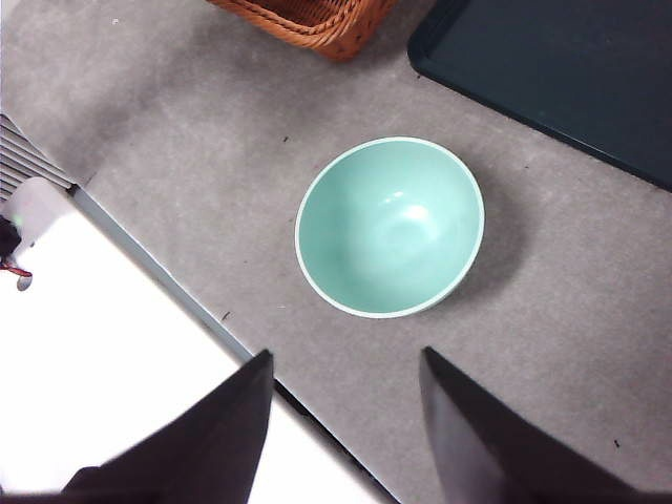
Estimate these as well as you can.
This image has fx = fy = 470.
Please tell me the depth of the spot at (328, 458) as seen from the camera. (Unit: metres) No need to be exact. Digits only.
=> 0.32
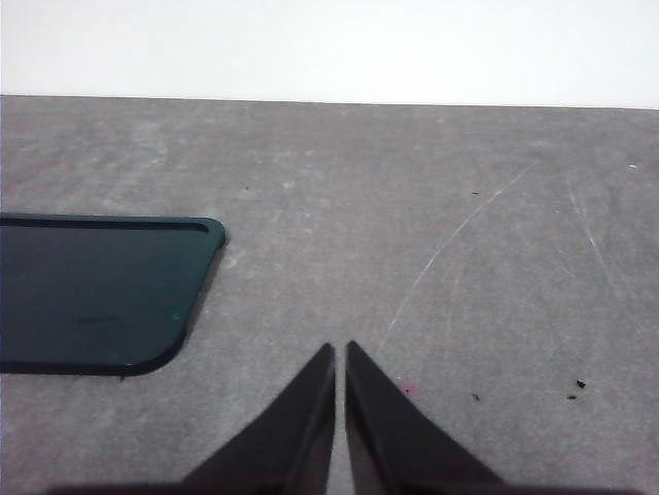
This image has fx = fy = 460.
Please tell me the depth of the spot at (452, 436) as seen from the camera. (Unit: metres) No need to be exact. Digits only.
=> 0.23
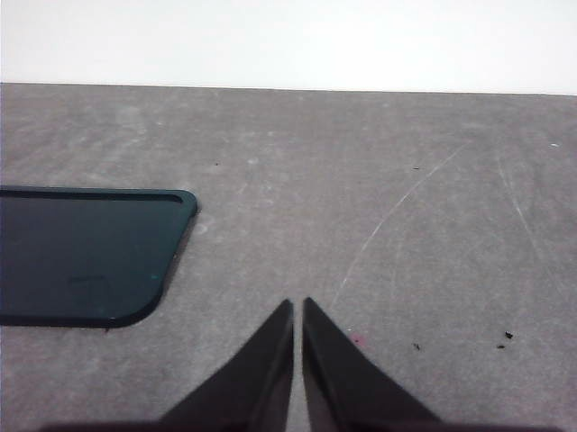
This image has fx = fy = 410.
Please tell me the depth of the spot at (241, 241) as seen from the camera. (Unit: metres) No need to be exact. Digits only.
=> 0.34
